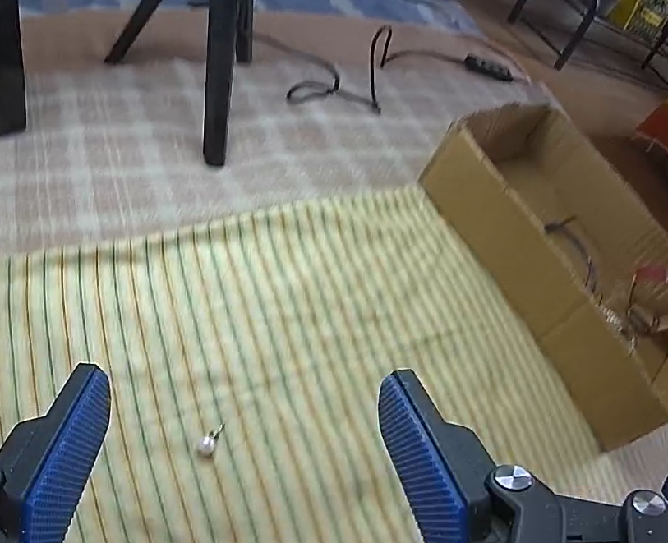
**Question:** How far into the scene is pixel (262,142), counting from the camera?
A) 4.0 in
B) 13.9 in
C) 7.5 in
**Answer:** B

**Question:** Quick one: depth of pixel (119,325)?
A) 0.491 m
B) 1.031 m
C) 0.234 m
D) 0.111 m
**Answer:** C

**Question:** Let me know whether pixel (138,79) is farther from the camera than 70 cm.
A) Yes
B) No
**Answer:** B

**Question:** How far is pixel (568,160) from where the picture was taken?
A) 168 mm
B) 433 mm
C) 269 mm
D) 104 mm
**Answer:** B

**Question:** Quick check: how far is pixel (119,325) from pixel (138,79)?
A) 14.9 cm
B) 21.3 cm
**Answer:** B

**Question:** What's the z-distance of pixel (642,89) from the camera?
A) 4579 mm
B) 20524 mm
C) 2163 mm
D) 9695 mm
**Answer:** C

